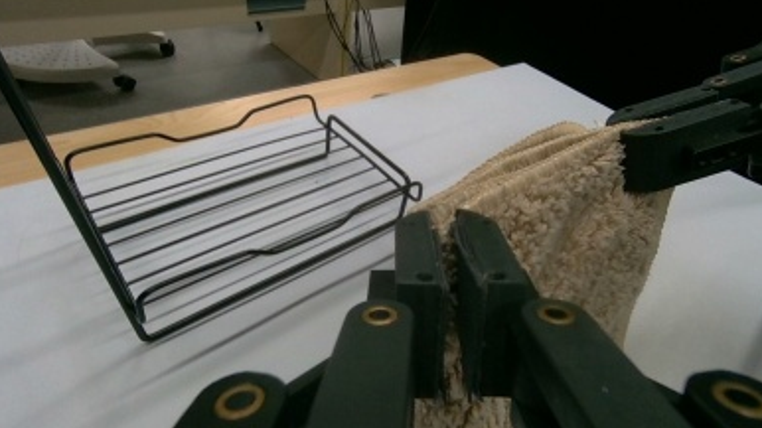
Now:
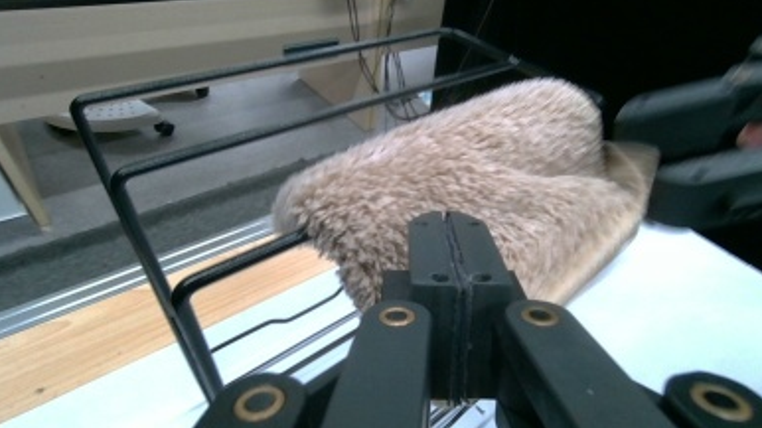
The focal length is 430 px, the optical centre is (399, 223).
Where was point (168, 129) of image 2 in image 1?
[129, 84]
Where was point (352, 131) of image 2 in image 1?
hidden
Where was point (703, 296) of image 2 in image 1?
hidden
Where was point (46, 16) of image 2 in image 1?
out of view
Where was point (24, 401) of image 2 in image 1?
out of view
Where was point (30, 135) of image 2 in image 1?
out of view
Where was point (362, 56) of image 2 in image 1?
[330, 10]
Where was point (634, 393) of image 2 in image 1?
on the gripper
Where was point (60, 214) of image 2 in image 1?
hidden
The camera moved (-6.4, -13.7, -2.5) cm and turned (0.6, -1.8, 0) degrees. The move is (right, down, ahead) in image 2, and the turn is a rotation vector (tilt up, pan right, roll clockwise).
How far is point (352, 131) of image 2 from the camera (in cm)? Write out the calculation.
Match in image 1: hidden, so can't triangulate
Depth ≈ 180.9 cm
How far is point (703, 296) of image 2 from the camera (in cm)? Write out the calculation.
Match in image 1: hidden, so can't triangulate
Depth ≈ 49.0 cm
